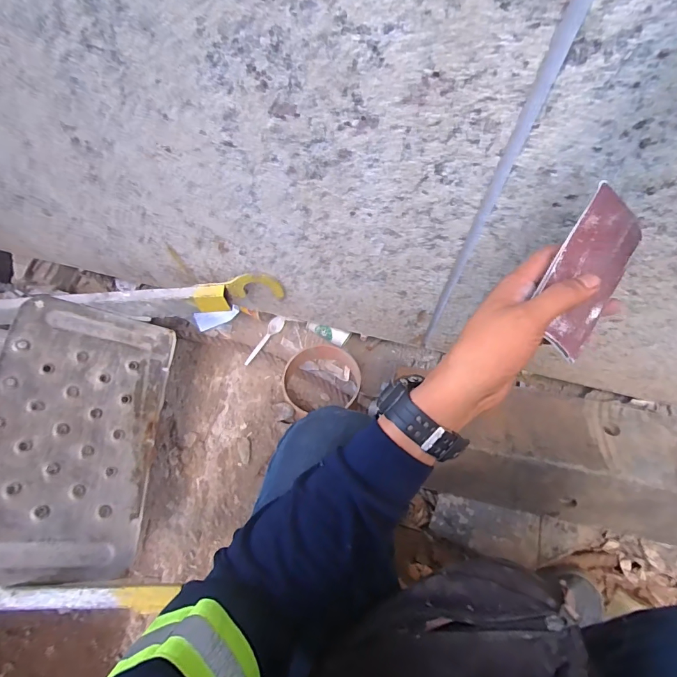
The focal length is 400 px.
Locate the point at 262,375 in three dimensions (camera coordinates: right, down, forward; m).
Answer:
(-0.169, 0.082, 0.893)

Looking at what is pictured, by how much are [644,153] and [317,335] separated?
0.690 m

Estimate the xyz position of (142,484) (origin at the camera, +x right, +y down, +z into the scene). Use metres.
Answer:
(-0.323, 0.241, 0.661)

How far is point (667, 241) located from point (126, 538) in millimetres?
800

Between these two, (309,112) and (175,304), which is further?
(175,304)

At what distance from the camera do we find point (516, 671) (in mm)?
298

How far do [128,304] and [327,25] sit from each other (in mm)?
563

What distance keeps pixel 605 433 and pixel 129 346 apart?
839mm

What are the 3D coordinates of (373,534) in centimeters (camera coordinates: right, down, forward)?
(2.8, 15.9, 32.7)

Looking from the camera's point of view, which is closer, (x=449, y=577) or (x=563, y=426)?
(x=449, y=577)

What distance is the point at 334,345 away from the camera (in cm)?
89.0

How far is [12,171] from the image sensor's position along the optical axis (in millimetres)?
591

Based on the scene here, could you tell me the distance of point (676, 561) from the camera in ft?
2.239

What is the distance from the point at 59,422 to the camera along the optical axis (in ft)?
2.032

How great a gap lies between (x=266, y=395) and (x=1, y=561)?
0.485m

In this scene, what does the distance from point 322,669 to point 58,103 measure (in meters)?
0.596

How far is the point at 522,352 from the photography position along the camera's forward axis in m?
0.280

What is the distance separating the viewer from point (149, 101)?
40.5cm

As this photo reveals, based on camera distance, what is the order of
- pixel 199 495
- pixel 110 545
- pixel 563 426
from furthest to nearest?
1. pixel 199 495
2. pixel 563 426
3. pixel 110 545

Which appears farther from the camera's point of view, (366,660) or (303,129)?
(303,129)

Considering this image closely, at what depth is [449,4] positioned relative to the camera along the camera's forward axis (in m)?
0.262

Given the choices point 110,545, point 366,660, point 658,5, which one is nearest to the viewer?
point 658,5

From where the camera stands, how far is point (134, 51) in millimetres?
355
